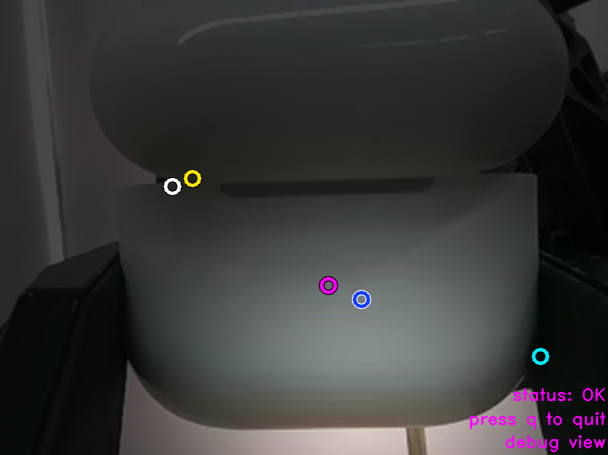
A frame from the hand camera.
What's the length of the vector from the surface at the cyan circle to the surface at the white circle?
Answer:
4.8 centimeters
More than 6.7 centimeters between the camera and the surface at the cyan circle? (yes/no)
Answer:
yes
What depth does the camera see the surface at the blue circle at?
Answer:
8.9 centimeters
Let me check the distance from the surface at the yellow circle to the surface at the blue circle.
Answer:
2.4 centimeters
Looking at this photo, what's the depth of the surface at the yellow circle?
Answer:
8.4 centimeters
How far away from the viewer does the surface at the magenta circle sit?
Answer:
8.9 centimeters
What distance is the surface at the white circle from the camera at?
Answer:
8.8 centimeters
